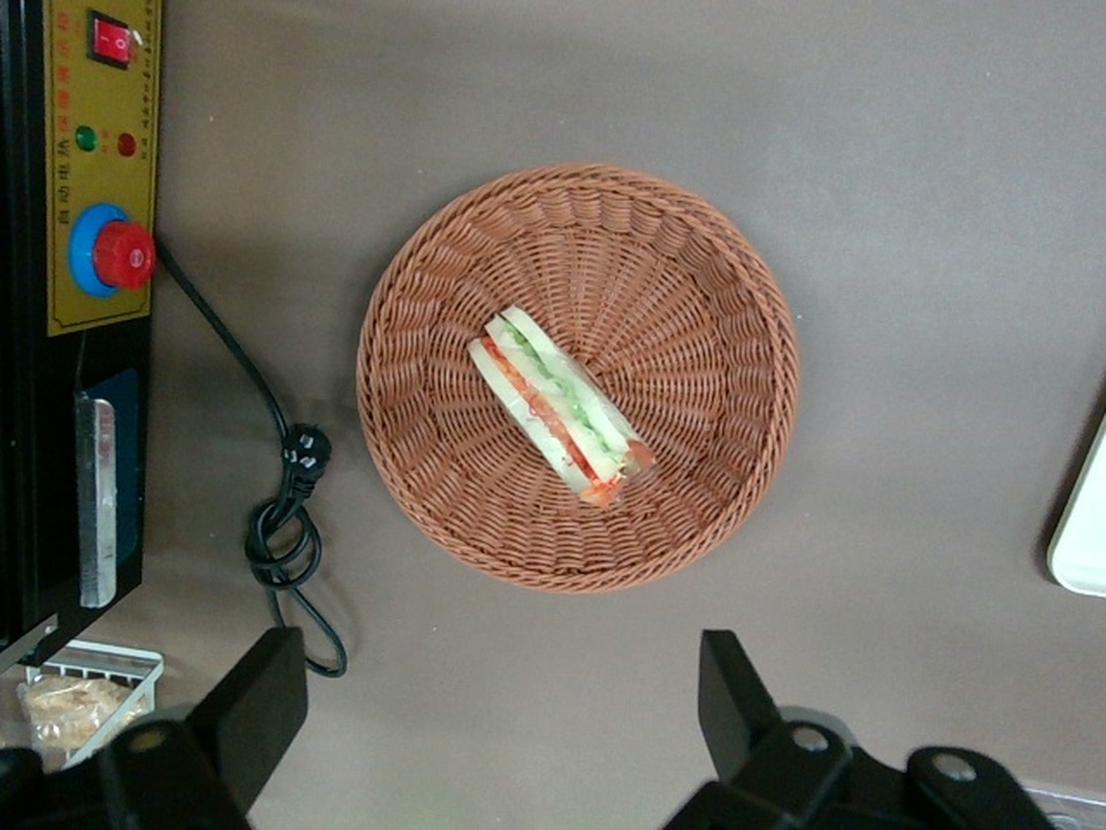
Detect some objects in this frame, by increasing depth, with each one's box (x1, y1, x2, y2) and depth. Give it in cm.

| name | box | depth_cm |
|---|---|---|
| black yellow control box | [0, 0, 162, 667] | 36.8 |
| wrapped sandwich | [468, 306, 655, 507] | 39.8 |
| round wicker basket | [358, 164, 798, 593] | 46.0 |
| black power cable | [156, 239, 347, 678] | 49.7 |
| bread in plastic bag | [19, 674, 149, 752] | 57.1 |
| white plastic object | [26, 640, 164, 768] | 57.5 |

